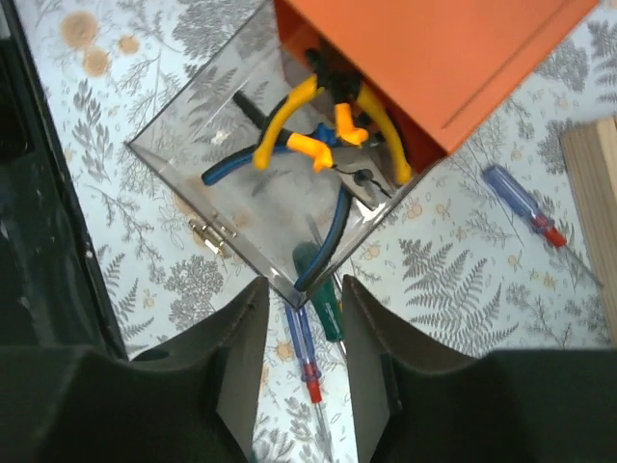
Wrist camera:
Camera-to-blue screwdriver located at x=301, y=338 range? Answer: 36.3 cm
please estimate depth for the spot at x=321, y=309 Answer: 35.8 cm
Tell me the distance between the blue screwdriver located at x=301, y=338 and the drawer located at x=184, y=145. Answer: 22.7 cm
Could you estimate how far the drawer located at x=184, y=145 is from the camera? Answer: 38.8 cm
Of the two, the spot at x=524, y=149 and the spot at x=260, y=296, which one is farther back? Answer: The spot at x=524, y=149
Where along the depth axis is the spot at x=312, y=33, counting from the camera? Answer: 30.6 cm
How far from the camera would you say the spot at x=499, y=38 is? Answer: 24.1 cm
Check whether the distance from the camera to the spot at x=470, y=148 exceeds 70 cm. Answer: Nope
